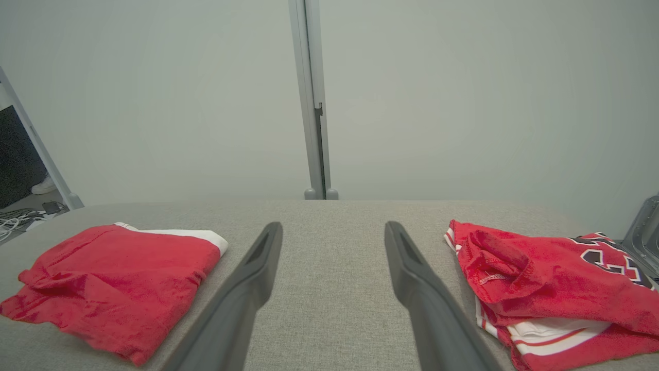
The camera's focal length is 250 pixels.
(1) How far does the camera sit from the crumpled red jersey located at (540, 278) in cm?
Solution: It's roughly 21.1 cm from the lens.
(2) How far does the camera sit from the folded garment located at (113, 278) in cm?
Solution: It's roughly 25.0 cm from the lens.
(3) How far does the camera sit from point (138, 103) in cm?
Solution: It's roughly 78.3 cm from the lens.
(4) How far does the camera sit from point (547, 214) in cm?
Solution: It's roughly 42.9 cm from the lens.
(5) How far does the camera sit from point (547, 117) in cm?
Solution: It's roughly 64.7 cm from the lens.
